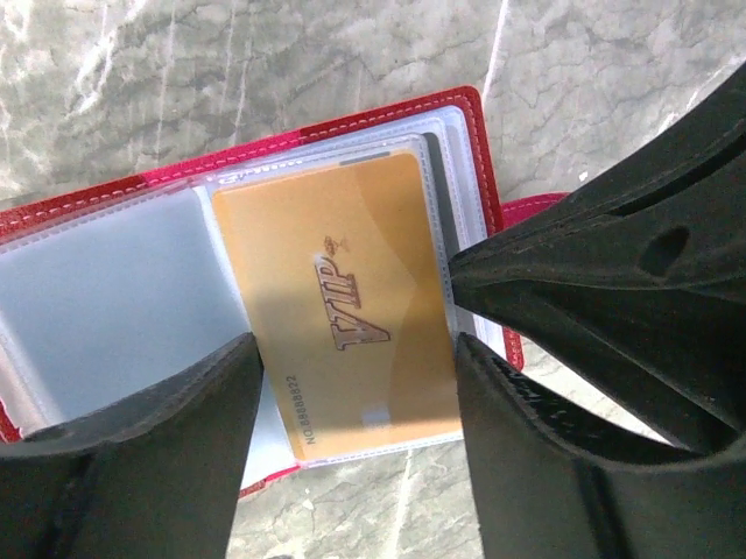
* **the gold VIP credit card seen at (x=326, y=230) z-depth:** 13 cm
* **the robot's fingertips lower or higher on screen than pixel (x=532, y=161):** lower
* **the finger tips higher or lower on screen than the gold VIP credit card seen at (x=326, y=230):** lower
